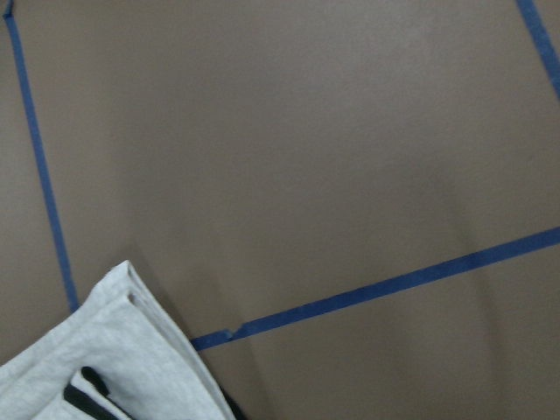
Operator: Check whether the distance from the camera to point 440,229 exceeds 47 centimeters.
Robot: No
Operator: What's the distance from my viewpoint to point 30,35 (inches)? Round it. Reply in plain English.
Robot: Point 30,35 appears at a camera distance of 15 inches.
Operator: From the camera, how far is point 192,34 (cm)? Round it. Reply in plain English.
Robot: In camera coordinates, point 192,34 has a depth of 33 centimeters.
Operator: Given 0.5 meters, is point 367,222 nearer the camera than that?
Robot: Yes
